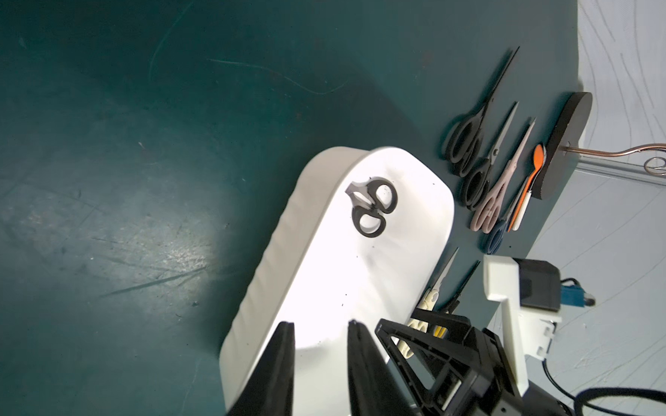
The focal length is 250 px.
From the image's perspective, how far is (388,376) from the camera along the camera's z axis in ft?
0.231

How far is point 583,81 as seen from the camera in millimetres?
534

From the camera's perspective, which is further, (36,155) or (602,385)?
(602,385)

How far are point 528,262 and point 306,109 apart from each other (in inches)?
8.82

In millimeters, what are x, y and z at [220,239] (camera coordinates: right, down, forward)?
(-84, 21, 185)

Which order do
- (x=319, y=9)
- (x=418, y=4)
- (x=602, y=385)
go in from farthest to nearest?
(x=602, y=385) > (x=418, y=4) > (x=319, y=9)

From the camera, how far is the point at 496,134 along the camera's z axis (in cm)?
38.8

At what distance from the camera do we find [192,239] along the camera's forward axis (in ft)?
0.567

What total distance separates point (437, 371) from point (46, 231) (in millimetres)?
303

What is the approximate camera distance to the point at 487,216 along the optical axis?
17.74 inches

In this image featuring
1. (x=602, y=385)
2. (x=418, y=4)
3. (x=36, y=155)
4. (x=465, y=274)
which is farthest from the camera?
(x=602, y=385)

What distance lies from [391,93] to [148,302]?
25.1cm

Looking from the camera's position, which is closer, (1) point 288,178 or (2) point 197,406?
(1) point 288,178

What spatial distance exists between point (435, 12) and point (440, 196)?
0.163 metres

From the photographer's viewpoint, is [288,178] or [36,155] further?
[288,178]

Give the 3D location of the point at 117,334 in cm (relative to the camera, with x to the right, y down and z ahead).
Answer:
(-14.4, 7.9, 16.5)

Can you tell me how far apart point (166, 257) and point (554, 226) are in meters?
0.953

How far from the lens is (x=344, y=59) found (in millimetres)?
195

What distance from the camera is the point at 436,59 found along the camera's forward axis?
256mm

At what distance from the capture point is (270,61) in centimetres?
16.3

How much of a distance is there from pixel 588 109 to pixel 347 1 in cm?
64.6

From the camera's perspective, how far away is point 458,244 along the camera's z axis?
43.6 centimetres

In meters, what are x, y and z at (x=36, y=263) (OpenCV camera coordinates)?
(-0.159, 0.028, 0.129)
